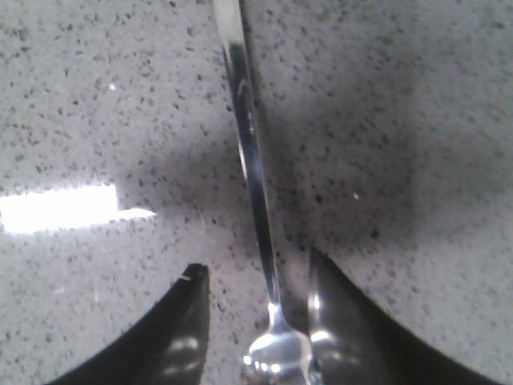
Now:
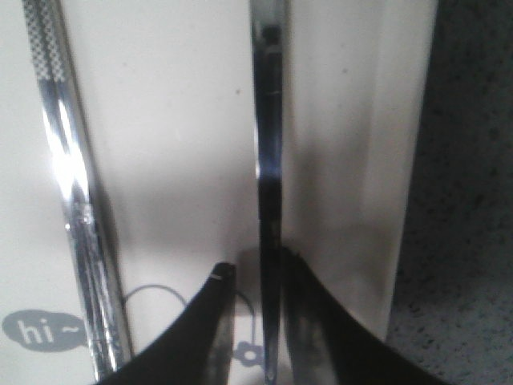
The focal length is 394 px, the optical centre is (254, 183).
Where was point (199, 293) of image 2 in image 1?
on the gripper
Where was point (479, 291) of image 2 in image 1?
out of view
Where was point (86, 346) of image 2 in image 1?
out of view
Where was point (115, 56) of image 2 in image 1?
out of view
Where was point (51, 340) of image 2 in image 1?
out of view
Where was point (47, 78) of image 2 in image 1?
out of view
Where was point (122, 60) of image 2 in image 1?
out of view
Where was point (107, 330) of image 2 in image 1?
out of view
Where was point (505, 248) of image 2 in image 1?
out of view
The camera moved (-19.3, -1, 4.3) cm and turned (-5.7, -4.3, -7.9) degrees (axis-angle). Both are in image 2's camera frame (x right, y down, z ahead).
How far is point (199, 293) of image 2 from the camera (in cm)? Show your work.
Match in image 1: it moves with the camera, so can't triangulate
Depth by eye ≈ 9.4 cm
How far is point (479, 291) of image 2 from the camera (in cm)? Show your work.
Match in image 1: out of view, so can't triangulate
Depth by eye ≈ 12.6 cm
